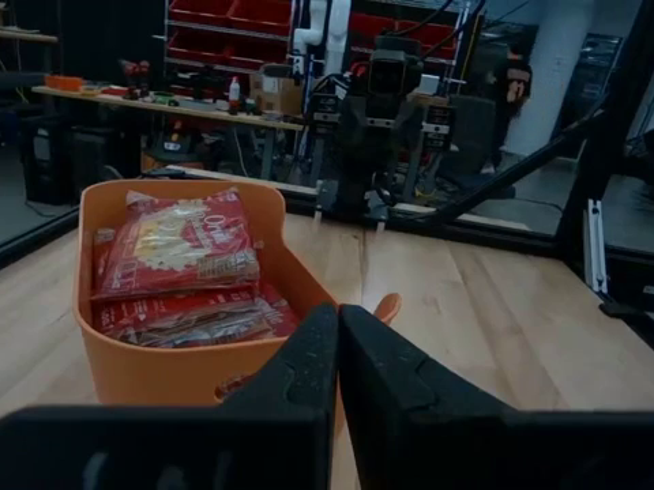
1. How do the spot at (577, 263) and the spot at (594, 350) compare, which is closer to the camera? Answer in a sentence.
Looking at the spot at (577, 263) and the spot at (594, 350), the camera sits closer to the spot at (594, 350).
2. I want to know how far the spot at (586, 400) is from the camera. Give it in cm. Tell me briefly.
The depth of the spot at (586, 400) is 42.2 cm.
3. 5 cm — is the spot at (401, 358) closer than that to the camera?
No
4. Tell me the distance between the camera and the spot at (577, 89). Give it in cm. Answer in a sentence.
In camera coordinates, the spot at (577, 89) has a depth of 435.8 cm.
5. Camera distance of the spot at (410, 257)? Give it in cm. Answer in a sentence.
By my estimate, the spot at (410, 257) is 68.4 cm from the camera.
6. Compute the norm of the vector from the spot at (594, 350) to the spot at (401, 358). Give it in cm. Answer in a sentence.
Going straight from the spot at (594, 350) to the spot at (401, 358) covers 53.5 cm.
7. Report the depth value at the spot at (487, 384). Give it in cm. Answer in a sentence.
In this image, the depth of the spot at (487, 384) is roughly 41.7 cm.
